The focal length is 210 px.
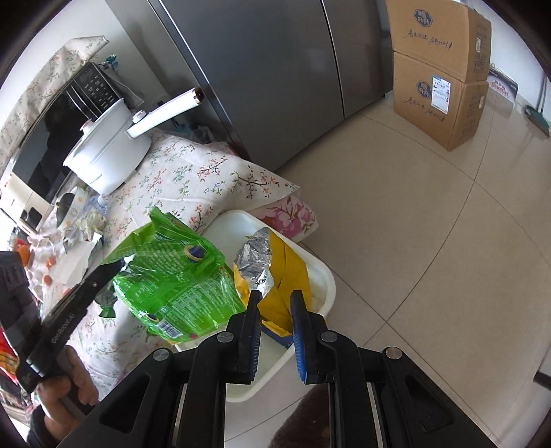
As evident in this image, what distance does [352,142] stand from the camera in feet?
2.207

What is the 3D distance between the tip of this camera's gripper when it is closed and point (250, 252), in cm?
4.7

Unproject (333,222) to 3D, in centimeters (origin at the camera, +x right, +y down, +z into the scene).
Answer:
(15.4, -5.5, 56.4)

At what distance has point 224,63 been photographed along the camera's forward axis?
32.2 centimetres

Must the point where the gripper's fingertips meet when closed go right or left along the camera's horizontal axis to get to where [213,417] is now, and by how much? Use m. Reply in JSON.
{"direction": "left", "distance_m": 0.018}

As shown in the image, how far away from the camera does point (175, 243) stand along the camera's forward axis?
16.3 centimetres

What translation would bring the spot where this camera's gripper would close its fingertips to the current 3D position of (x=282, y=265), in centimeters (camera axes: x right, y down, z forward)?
(0.3, -2.1, 1.1)

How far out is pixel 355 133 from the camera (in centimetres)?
68.8

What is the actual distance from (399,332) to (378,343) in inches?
2.24

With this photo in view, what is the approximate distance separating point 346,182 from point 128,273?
1.985 feet

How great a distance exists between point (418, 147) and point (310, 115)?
41.8 cm

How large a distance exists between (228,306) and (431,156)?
792mm

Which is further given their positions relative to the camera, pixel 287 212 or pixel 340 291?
pixel 340 291

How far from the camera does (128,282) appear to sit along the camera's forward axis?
161mm

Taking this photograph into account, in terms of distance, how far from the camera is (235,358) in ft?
0.231

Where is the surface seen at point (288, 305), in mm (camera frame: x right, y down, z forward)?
(6, 36, 116)

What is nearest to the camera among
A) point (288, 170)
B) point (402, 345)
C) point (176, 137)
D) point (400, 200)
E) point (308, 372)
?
point (308, 372)

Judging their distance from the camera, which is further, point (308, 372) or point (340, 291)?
point (340, 291)

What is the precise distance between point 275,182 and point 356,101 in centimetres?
62.9

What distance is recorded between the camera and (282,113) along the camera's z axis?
50.6cm

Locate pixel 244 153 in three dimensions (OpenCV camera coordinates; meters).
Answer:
(-0.089, -0.246, 0.543)

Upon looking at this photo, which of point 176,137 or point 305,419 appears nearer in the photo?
point 305,419

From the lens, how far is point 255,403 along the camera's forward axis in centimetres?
41.6

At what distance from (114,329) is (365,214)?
627mm

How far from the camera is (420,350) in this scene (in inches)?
14.34

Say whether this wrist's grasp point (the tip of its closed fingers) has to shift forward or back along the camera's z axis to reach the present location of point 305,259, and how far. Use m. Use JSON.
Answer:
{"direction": "forward", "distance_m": 0.134}

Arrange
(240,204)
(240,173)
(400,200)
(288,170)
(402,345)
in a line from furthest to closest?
(288,170) > (400,200) > (402,345) > (240,204) > (240,173)
